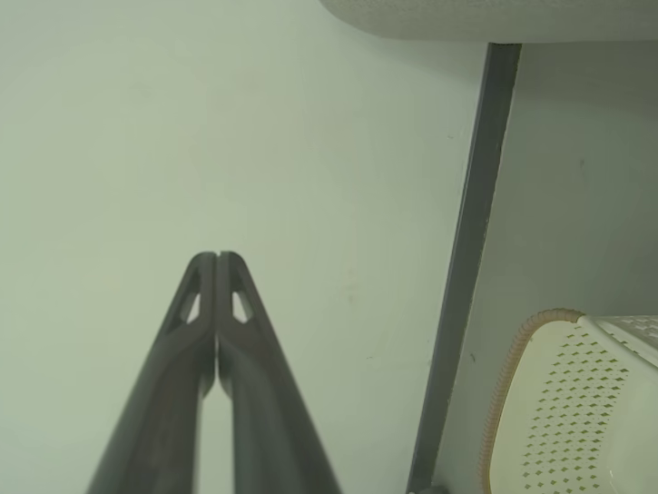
[request] does the camera sit more than 100cm from the surface at <470, 142>
Options: No | Yes
[reply] No
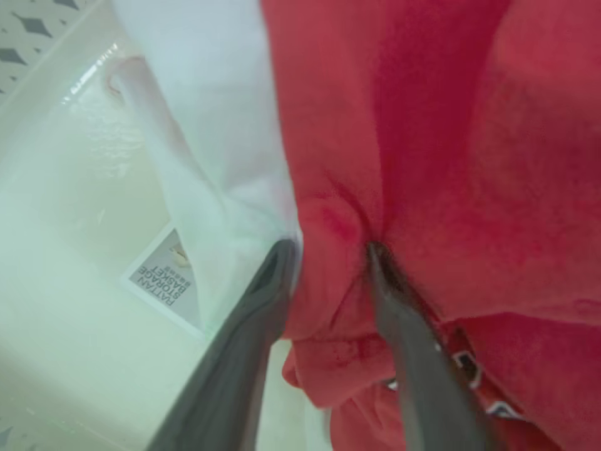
[request] does the camera sit more than 25cm from the surface at <87, 238>
Options: Yes | No
[reply] No
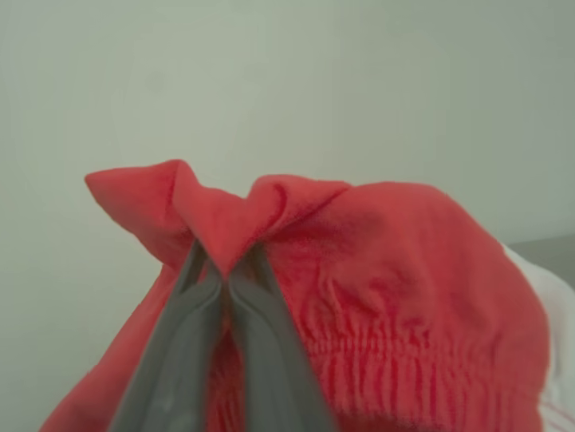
[request] does the camera sit more than 100cm from the surface at <274, 36>
Options: No | Yes
[reply] No
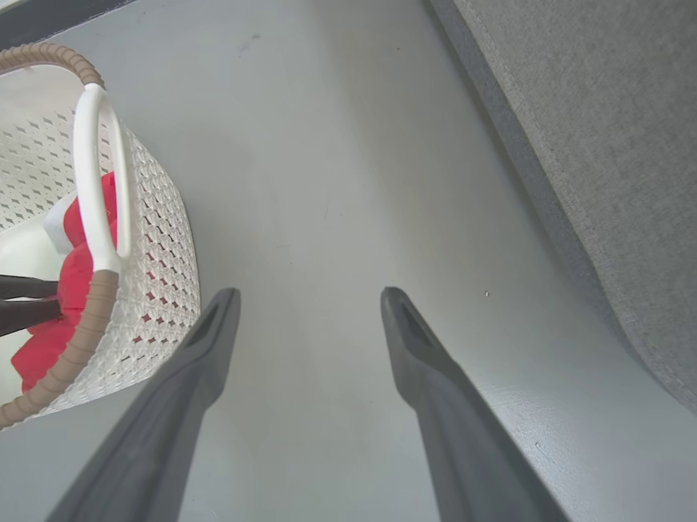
[request] does the camera sit more than 50cm from the clothing at pixel <75, 291>
Options: Yes | No
[reply] No
